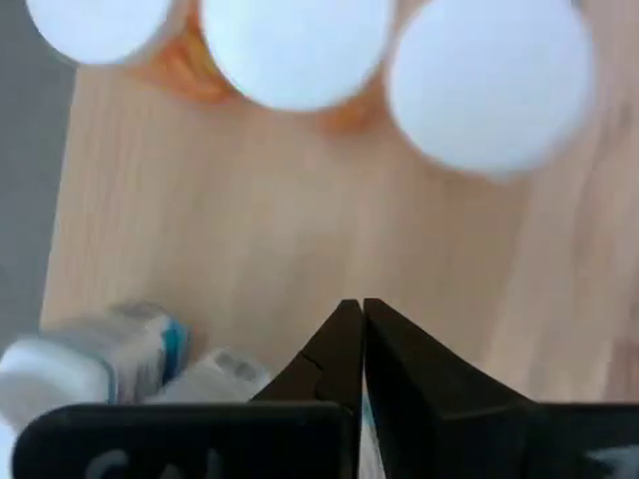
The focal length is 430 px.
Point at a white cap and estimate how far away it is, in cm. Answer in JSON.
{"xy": [296, 48], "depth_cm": 10.2}
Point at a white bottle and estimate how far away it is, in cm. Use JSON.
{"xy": [104, 359], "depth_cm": 13.8}
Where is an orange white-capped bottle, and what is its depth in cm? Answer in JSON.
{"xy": [136, 35], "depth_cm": 11.1}
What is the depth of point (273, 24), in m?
0.102
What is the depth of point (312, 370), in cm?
6.8
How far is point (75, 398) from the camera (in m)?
0.127
